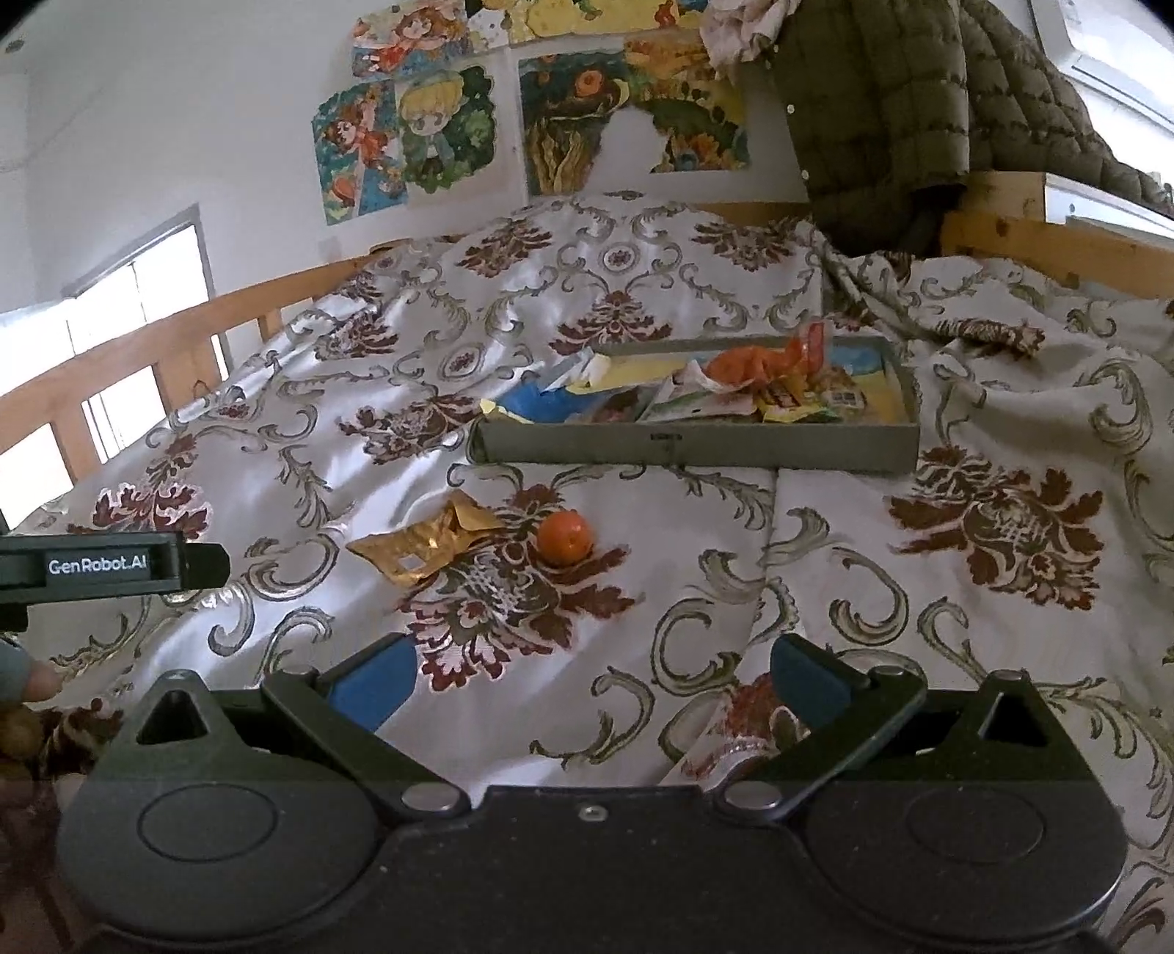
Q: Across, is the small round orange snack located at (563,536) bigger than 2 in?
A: No.
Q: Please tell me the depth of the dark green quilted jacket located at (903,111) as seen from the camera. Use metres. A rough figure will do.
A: About 0.57 m.
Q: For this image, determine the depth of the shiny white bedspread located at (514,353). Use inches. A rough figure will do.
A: About 27 in.
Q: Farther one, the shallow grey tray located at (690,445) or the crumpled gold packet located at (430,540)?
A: The shallow grey tray.
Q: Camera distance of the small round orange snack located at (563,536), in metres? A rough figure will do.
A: About 0.34 m.
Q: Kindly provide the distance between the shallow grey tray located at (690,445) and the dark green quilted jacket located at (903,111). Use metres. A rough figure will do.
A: About 0.71 m.
